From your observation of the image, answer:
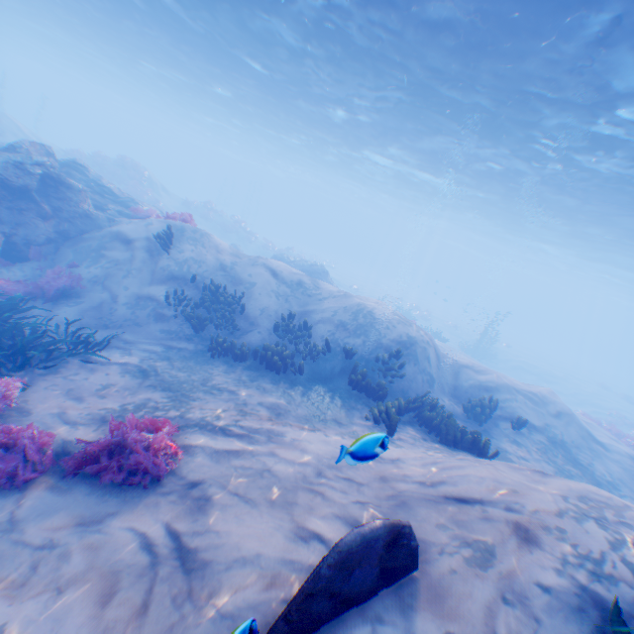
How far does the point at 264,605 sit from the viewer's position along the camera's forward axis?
317 cm

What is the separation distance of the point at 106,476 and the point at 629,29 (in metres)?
15.4

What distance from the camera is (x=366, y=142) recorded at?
26.0 m

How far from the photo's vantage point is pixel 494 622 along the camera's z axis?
3131 mm

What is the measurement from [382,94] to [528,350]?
40528 millimetres

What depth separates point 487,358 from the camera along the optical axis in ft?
113

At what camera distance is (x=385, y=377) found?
33.5 feet

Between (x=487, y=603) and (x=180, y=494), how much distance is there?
3.92 m

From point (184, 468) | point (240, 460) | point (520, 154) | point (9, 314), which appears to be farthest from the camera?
point (520, 154)

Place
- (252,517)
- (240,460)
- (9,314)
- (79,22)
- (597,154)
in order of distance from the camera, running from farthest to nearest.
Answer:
(79,22), (597,154), (9,314), (240,460), (252,517)

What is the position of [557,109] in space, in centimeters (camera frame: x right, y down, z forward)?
(953, -823, 1257)

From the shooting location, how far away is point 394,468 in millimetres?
5895

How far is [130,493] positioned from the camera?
4.51 metres

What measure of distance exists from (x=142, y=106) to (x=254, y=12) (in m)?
53.8

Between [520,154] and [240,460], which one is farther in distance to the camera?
[520,154]

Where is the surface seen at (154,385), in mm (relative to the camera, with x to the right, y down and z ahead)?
(-3982, 1682, 7746)

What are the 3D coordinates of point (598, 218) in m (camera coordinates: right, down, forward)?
(20.00, -7.00, 22.50)

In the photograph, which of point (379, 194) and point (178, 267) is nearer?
point (178, 267)

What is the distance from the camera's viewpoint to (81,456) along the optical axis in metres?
4.78

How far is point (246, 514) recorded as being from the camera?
166 inches

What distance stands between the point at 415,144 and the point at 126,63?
98.4 feet

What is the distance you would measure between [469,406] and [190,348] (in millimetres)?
9309

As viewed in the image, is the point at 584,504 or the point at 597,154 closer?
the point at 584,504
